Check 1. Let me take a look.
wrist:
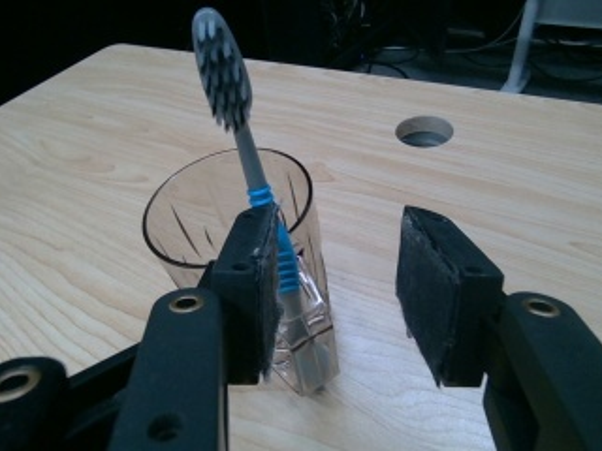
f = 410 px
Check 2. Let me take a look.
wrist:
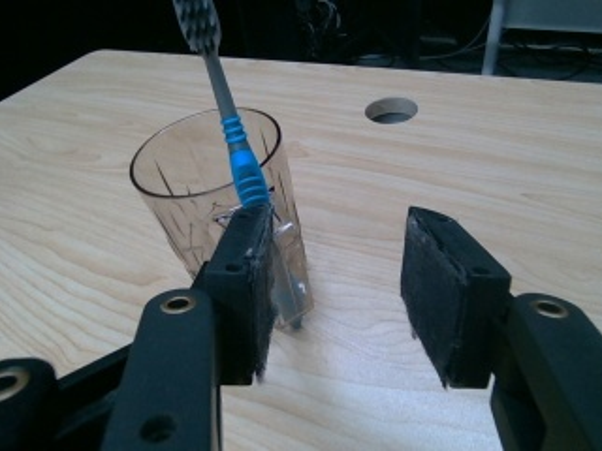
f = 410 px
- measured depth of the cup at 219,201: 7.3 in
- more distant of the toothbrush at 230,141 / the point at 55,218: the point at 55,218
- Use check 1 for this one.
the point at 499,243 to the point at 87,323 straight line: 11.0 in
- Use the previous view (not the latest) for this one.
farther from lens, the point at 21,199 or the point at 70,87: the point at 70,87
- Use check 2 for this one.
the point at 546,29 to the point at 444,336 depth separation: 50.6 in
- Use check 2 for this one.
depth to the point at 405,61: 68.9 in
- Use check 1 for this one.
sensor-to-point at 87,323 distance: 10.8 in
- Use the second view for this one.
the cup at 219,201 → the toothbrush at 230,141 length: 1.3 in
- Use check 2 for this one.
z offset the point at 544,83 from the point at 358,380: 6.7 in
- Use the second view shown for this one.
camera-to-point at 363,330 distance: 9.0 in
